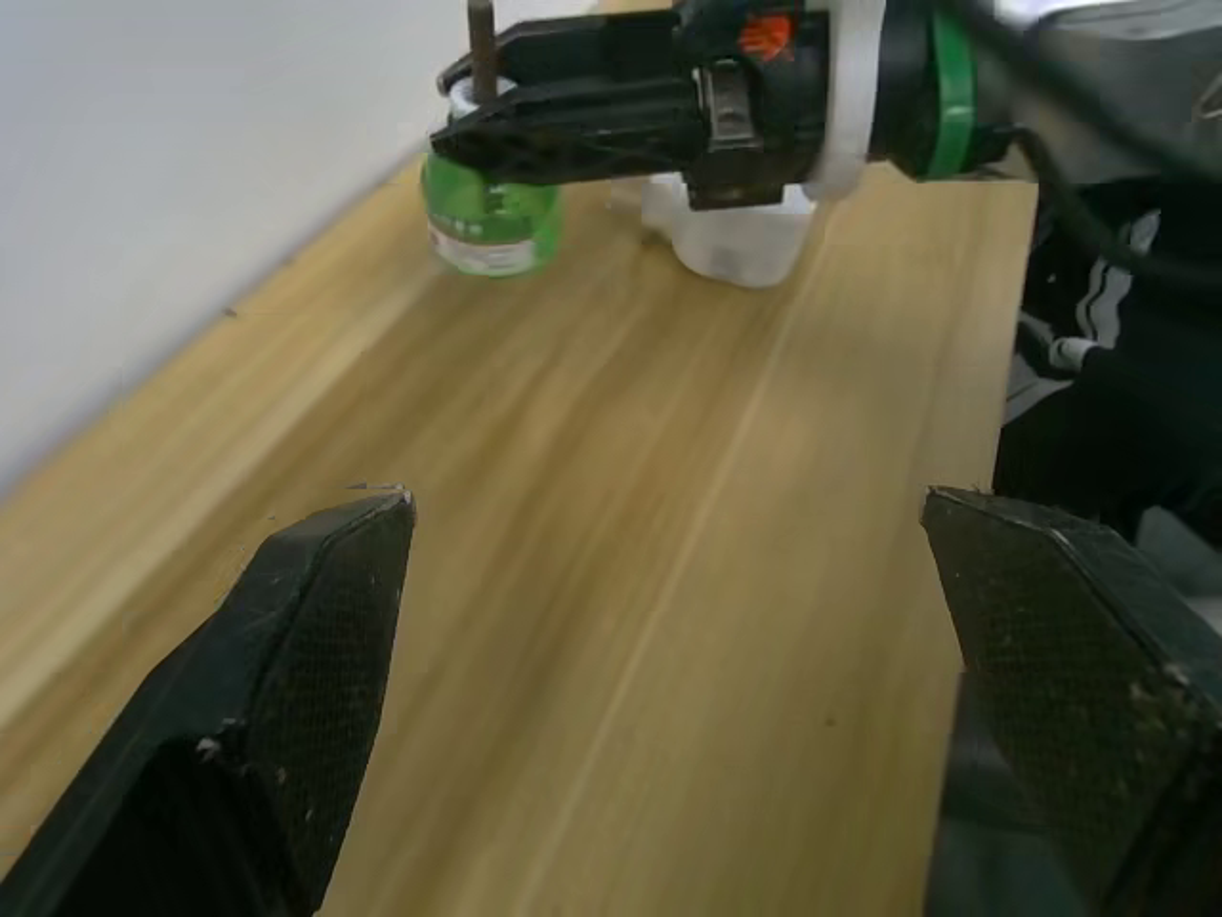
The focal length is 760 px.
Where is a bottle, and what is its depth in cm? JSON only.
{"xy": [489, 228], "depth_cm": 23.7}
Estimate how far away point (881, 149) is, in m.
0.19
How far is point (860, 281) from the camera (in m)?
0.36
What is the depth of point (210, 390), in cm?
26.7
